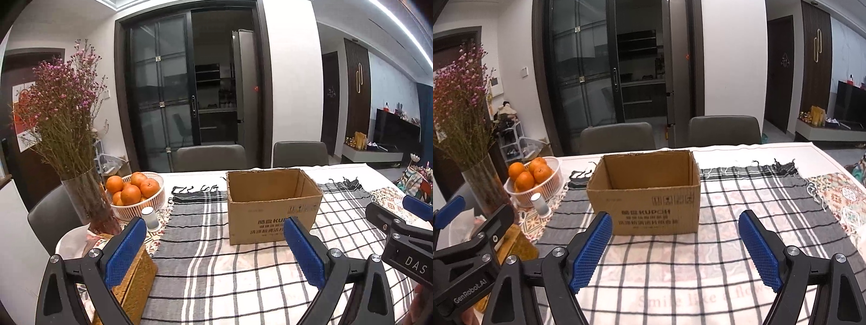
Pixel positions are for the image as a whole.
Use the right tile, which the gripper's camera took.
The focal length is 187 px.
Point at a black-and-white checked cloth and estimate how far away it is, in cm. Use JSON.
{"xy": [672, 272], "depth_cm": 33.6}
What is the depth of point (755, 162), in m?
0.691
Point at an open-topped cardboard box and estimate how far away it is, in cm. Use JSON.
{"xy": [646, 196], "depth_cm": 35.1}
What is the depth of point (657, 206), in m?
0.365
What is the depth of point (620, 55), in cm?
317.2
